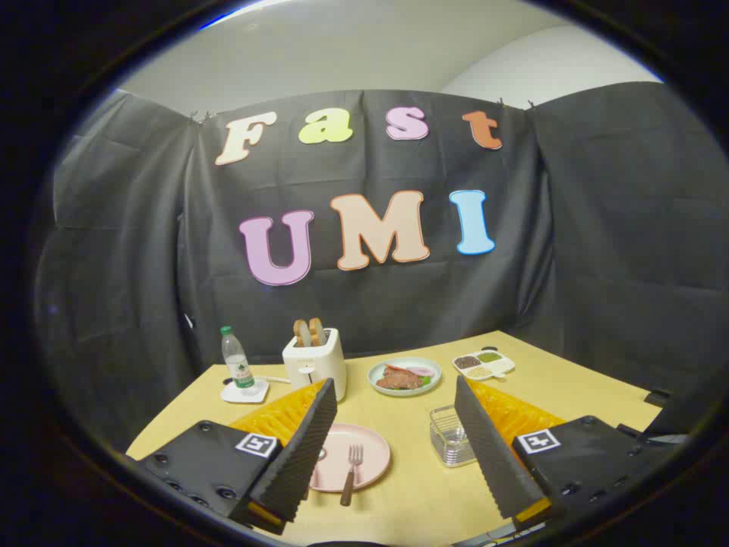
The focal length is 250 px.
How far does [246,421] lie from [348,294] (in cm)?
85.5

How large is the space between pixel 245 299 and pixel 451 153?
3.663 feet

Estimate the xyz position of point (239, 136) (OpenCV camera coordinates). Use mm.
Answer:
(-647, -770, 926)

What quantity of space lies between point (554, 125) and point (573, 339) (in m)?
1.189

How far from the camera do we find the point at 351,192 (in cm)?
93.1

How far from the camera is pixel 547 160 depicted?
32.62 inches

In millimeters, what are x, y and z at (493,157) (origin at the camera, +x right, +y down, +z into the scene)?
(574, -636, 929)

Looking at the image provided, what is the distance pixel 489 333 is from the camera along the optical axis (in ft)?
2.868

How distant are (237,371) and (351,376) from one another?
1.129ft

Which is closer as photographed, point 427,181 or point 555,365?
point 555,365

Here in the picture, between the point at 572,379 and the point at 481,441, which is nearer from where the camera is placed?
the point at 481,441

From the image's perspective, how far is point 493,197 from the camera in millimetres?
932

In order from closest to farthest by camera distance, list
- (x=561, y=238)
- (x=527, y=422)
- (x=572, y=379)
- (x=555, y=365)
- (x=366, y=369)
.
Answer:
(x=527, y=422)
(x=572, y=379)
(x=555, y=365)
(x=366, y=369)
(x=561, y=238)

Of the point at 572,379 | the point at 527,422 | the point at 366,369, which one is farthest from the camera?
the point at 366,369

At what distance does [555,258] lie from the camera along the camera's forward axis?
892mm

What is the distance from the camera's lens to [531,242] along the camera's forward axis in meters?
0.906

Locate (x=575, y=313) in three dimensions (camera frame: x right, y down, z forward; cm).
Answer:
(91.0, 19.3, 78.3)

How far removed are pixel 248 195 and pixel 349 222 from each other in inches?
18.34

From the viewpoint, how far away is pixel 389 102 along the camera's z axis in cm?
91.5

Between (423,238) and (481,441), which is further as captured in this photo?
(423,238)

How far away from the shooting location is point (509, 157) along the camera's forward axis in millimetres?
913

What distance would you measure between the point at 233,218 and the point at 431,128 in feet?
3.200

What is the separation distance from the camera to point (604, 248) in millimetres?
623
